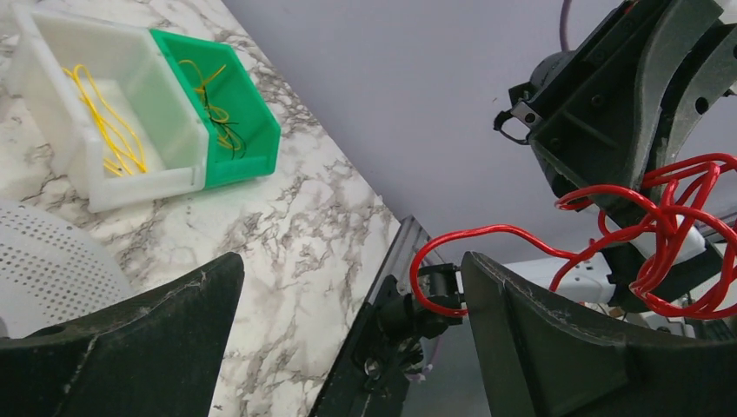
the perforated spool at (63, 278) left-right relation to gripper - left
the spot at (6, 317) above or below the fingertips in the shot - below
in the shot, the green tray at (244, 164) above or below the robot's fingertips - above
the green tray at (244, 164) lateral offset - 15.4 cm to the left
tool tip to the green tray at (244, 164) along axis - 27.8 cm
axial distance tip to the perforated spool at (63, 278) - 5.2 cm
